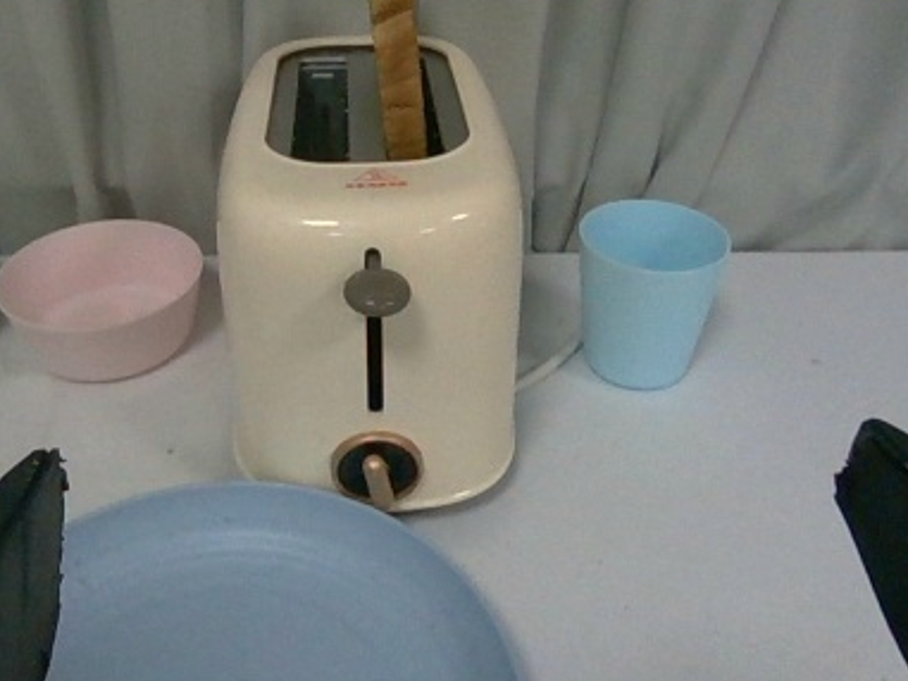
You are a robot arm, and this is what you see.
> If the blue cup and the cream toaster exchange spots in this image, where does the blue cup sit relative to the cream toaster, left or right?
left
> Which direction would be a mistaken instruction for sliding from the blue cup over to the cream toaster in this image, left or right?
right
